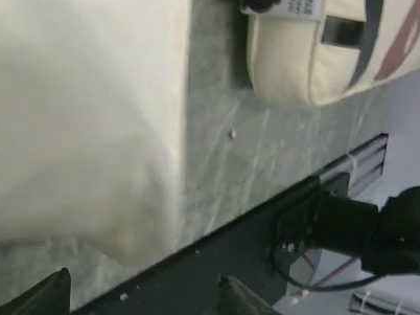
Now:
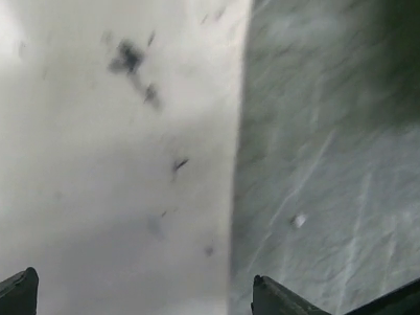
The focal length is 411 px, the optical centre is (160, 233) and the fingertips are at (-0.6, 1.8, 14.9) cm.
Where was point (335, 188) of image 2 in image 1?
[252, 114]
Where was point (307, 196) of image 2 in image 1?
[238, 117]
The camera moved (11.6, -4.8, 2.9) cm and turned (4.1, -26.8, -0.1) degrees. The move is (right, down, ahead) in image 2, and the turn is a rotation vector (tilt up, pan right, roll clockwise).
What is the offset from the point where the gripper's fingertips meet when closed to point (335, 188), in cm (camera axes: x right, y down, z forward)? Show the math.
Match in image 1: (252, 114)
Lens distortion: small
Without the rotation = (252, 114) rotated by (-4.1, 26.8, 0.1) degrees = (493, 120)
Shift in x = 493 - 335 = 158 px
Pixels from centre = 493 - 160 = 333 px
Depth = (focal length × move right - pixels from centre × move ahead) / shift = (411 × 11.6 - 333 × 2.9) / 158 = (4767.6 - 965.7) / 158 = 3801.9 / 158 = 24.1 cm
Right of the camera ≈ 10.4 cm
Down from the camera ≈ -2.7 cm
Offset = (right, down, depth) - fingertips = (10.4, -2.7, 24.1) - (-0.6, 1.8, 14.9) = (11.0, -4.5, 9.2) cm
Between the fingers? no
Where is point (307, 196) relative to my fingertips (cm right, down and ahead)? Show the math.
Match in image 1: (238, 117)
Lens distortion: small
Without the rotation = (238, 117) rotated by (-4.1, 26.8, 0.1) degrees = (472, 126)
Shift in x = 472 - 307 = 165 px
Pixels from centre = 472 - 160 = 312 px
Depth = (focal length × move right - pixels from centre × move ahead) / shift = (411 × 11.6 - 312 × 2.9) / 165 = (4767.6 - 904.8) / 165 = 3862.8 / 165 = 23.4 cm
Right of the camera = (x - centre x) × depth / focal length = (307 - 160) × 23.4 / 411 = 8.4 cm
Down from the camera = (y - centre y) × depth / focal length = (196 - 233) × 23.4 / 411 = -2.1 cm
Offset = (right, down, depth) - fingertips = (8.4, -2.1, 23.4) - (-0.6, 1.8, 14.9) = (9.0, -3.9, 8.5) cm
Between the fingers? no
